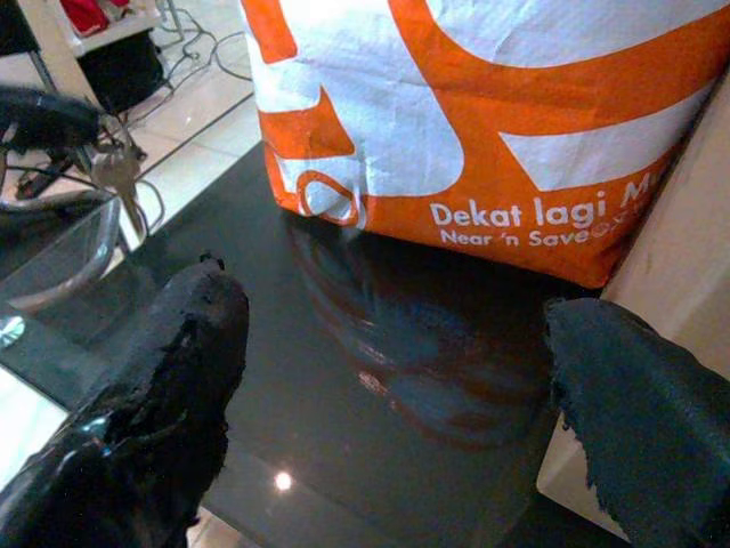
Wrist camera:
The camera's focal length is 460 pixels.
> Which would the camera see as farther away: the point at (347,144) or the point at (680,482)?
The point at (347,144) is further away.
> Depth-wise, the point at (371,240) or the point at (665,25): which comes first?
Closer: the point at (665,25)
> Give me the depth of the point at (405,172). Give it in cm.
Its depth is about 29.4 centimeters.
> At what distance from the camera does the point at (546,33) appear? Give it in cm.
I'd say 20.6 centimeters.
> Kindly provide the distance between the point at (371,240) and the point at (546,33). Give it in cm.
Straight line: 20.7 centimeters.
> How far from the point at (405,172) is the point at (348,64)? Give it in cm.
Straight line: 7.2 centimeters.
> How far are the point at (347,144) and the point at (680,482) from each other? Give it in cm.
About 27.1 centimeters.
